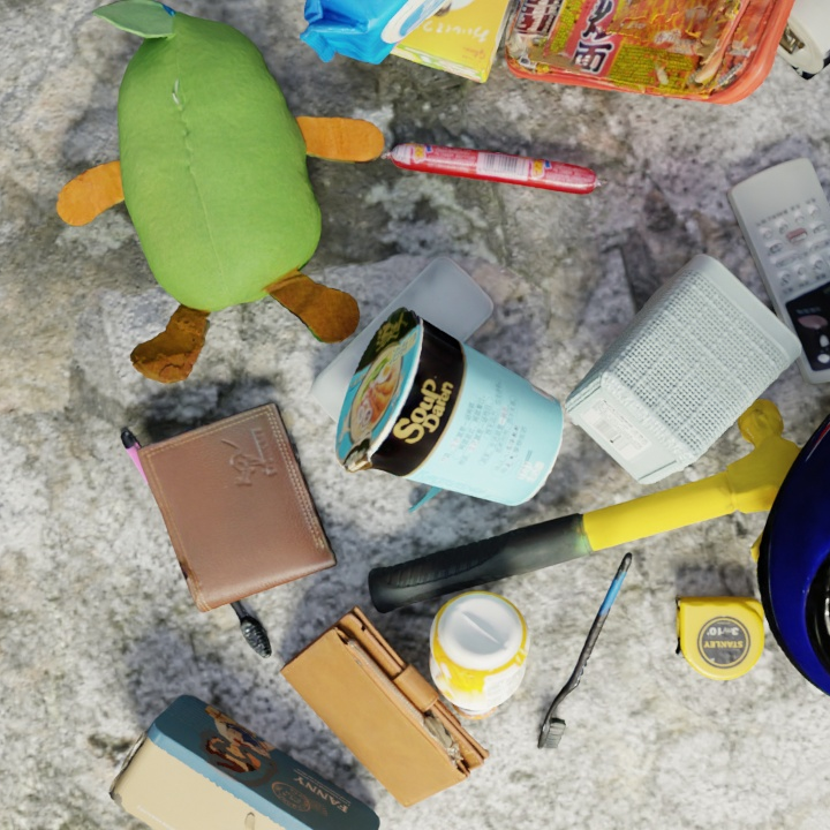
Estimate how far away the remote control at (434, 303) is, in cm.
72.6
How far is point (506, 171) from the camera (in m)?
0.710
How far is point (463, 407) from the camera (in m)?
0.623
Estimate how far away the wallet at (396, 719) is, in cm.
70.6
